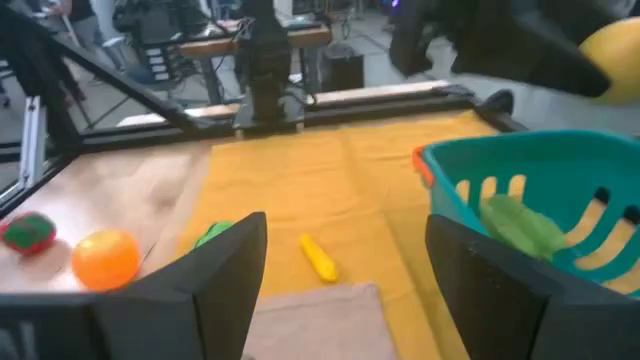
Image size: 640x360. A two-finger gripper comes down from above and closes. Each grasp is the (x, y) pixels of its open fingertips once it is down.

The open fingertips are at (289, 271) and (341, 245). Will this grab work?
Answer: Yes

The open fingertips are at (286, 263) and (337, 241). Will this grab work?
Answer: Yes

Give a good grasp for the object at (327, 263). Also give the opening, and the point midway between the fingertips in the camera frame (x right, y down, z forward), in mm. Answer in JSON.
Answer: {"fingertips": [[298, 265], [333, 250]], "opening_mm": 36, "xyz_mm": [-2, 75, 304]}

